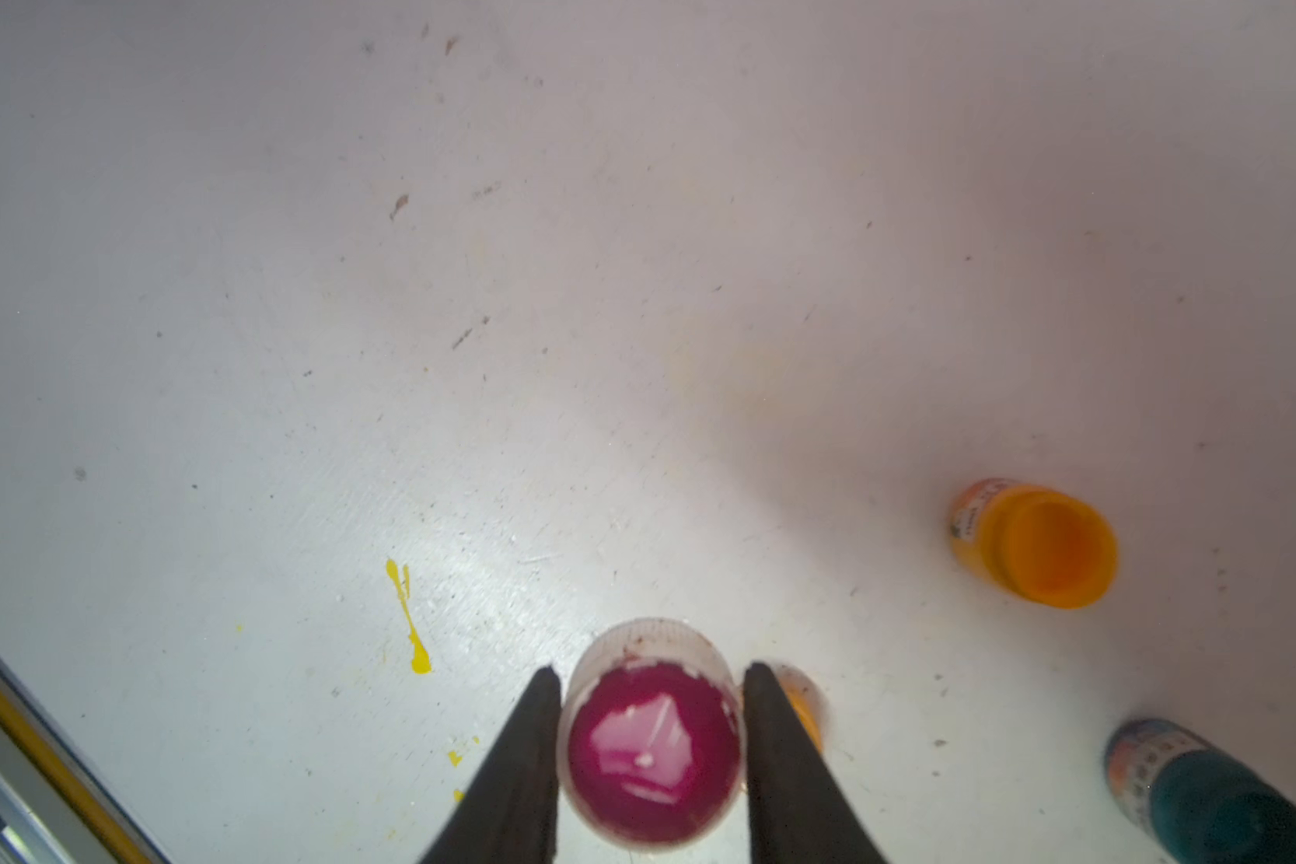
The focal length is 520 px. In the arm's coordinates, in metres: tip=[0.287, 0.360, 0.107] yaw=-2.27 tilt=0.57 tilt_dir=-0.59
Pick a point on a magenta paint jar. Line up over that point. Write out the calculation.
Magenta paint jar: pixel (648, 722)
Going straight down, the gripper lands at: (660, 694)
Gap right in the image ≈ -0.001 m
Gap up in the image ≈ 0.002 m
Image right, in the arm's axes = (cos(yaw), sin(yaw)) = (cos(-2.27), sin(-2.27)) = (-0.644, -0.765)
Image up, in the arm's axes = (-sin(yaw), cos(yaw)) = (0.765, -0.644)
Move = gap right · image right + gap up · image up = -0.001 · (-0.644, -0.765) + 0.002 · (0.765, -0.644) = (0.002, -0.001) m
Goal = tip + move = (0.287, 0.360) + (0.002, -0.001) = (0.289, 0.359) m
Distance to move = √(0.002² + (-0.001)²) = 0.002 m
Lined up to begin with (within 0.02 m)? 0.002 < 0.02, so yes
